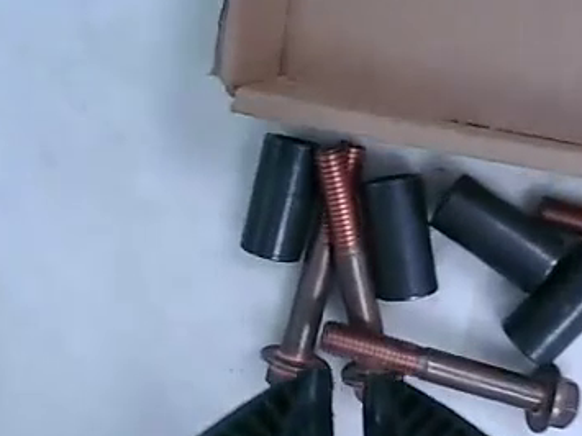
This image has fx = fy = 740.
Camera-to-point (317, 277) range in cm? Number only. 21.8
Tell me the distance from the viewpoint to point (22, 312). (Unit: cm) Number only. 25.6
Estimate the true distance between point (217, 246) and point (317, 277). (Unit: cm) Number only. 3.6
